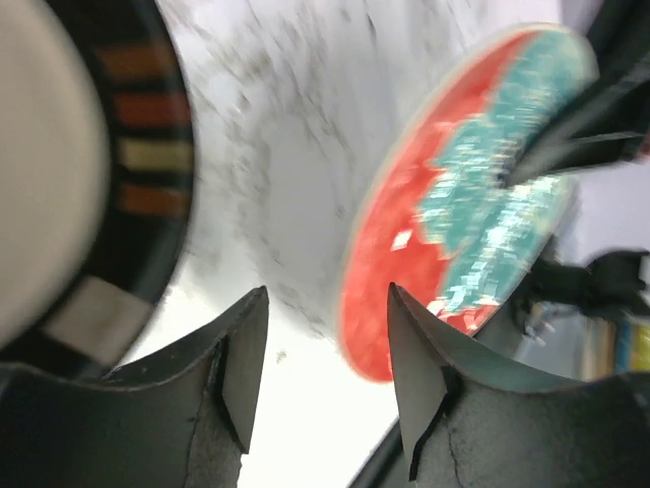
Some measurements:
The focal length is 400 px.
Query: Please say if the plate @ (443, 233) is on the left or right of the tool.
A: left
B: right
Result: B
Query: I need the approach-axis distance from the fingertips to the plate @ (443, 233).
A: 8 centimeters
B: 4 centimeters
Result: A
